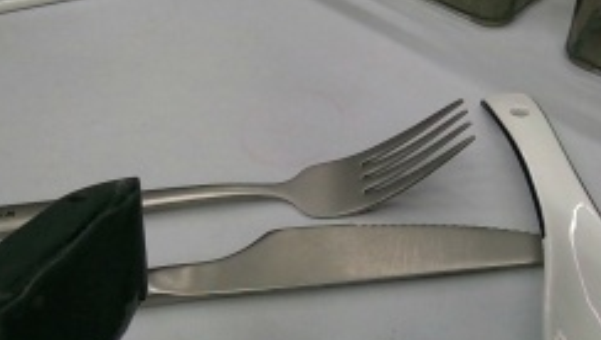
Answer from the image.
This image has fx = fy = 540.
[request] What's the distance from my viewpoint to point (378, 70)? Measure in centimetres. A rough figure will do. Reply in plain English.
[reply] The estimated depth of point (378, 70) from the camera is 21 cm.
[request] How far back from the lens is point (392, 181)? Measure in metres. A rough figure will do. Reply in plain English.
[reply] Point (392, 181) sits 0.17 m from the camera.
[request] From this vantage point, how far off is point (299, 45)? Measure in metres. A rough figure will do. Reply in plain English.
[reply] The distance between the lens and point (299, 45) is 0.23 m.
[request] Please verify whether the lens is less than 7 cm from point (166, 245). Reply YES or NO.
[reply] NO.
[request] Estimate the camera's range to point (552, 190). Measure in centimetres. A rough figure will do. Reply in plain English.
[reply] Along the camera's viewing axis, point (552, 190) is 15 cm out.
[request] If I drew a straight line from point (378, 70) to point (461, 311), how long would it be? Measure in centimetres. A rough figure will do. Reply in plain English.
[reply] The Euclidean distance from point (378, 70) to point (461, 311) measures 11 cm.
